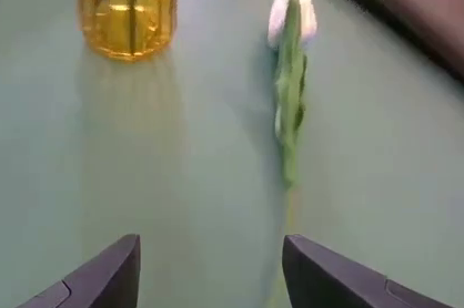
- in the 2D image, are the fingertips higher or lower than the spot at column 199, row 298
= higher
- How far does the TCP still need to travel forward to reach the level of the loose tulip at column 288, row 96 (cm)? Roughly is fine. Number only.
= 15
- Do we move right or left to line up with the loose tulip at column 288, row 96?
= right
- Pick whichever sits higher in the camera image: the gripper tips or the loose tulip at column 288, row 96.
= the loose tulip at column 288, row 96
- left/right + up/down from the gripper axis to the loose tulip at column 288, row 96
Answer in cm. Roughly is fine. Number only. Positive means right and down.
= [6, -3]
